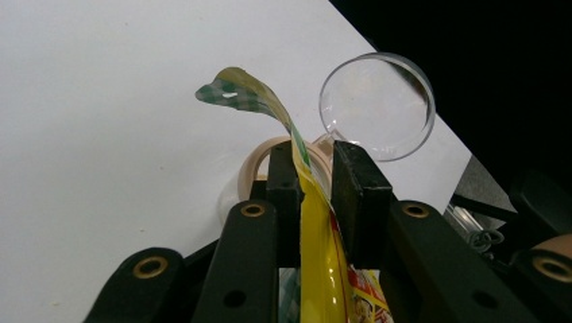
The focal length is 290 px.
distance from the tan tape roll near column 258, row 159 to pixel column 57, row 140 is roughly seven inches
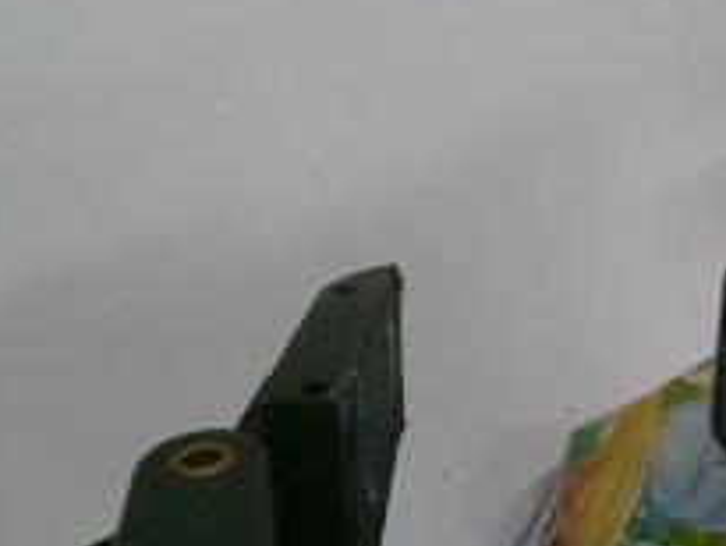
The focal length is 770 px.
distance from pixel column 710, row 462 to pixel column 497, row 377 is roughly four inches
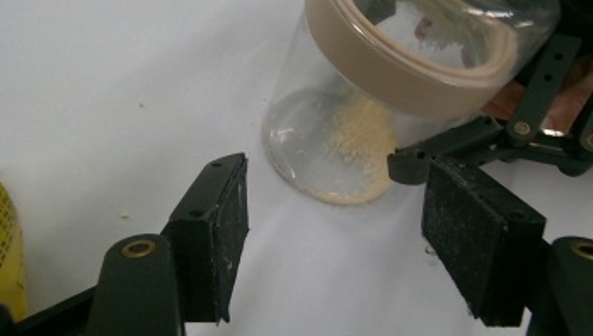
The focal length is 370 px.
distance from pixel column 316, row 295 to pixel column 488, row 185 is roughly four inches
